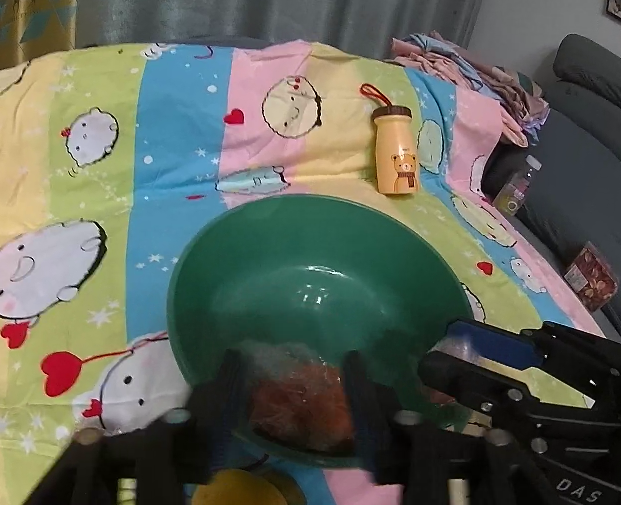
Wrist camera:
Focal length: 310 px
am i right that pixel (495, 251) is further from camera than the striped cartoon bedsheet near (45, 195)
Yes.
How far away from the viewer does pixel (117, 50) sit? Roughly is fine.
0.29 m.
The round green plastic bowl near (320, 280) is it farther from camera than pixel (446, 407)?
Yes.
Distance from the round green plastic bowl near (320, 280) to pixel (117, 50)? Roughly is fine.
0.42 m.
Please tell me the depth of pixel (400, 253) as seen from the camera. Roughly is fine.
0.26 m.
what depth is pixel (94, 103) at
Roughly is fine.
0.28 m.
